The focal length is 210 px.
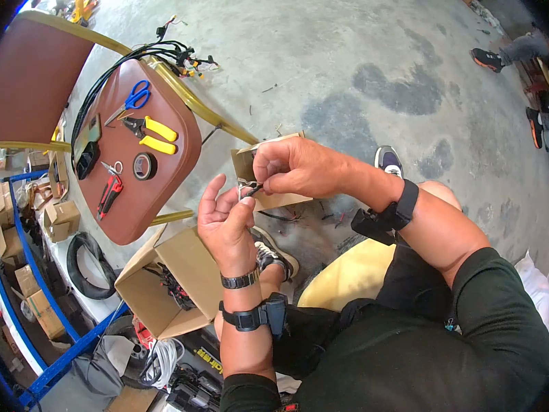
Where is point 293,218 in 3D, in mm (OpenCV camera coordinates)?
(71, 46, 788)

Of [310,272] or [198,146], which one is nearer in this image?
[198,146]

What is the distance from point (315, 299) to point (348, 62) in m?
0.822

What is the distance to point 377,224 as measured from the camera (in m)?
0.265

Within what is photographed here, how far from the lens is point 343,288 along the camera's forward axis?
0.490 meters

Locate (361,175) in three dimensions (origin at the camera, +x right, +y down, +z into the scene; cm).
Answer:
(10.2, -3.6, 23.0)

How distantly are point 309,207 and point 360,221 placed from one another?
19.29 inches

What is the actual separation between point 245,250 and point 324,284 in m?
0.330

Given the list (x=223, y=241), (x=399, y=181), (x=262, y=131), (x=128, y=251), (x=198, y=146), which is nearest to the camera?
(x=399, y=181)

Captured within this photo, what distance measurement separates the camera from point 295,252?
2.669 ft

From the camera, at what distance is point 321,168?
23.5 centimetres

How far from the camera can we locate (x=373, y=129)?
0.673m

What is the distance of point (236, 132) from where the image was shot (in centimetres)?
54.0

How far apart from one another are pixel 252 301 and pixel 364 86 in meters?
0.775

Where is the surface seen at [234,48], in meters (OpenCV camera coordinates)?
(-0.165, -0.649, 0.680)

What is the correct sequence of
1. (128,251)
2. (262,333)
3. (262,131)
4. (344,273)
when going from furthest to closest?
(128,251) > (262,131) > (344,273) > (262,333)

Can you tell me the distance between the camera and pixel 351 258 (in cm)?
51.7

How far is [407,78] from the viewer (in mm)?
594

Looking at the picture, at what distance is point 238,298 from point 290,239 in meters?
0.523

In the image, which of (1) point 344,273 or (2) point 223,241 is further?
(1) point 344,273

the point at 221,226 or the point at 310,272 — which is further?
the point at 310,272

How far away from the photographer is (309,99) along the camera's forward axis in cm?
69.4

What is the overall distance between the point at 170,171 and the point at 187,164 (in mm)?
36
